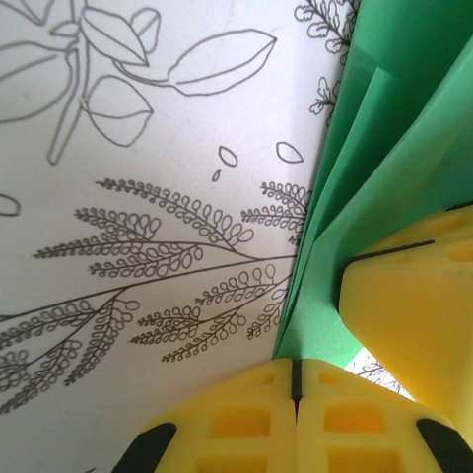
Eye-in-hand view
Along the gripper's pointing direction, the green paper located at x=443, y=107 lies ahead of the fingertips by 0.8in.
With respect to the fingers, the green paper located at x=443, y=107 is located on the right.
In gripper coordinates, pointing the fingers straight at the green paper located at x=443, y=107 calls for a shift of 1.3in to the right and 2.4in up.
